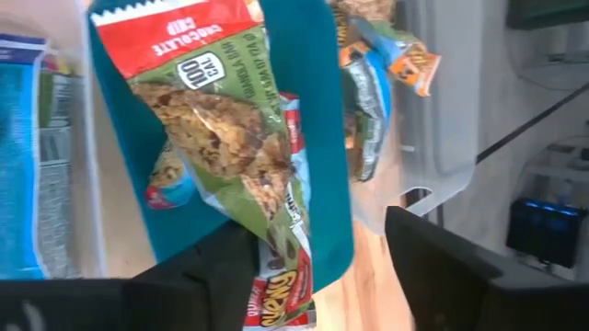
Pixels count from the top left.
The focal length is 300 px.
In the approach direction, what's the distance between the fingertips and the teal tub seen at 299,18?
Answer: 0.100 m
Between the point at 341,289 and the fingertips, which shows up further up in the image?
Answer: The fingertips
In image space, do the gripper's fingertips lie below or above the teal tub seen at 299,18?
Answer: Below
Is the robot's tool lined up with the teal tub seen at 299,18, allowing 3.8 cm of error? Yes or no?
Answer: No
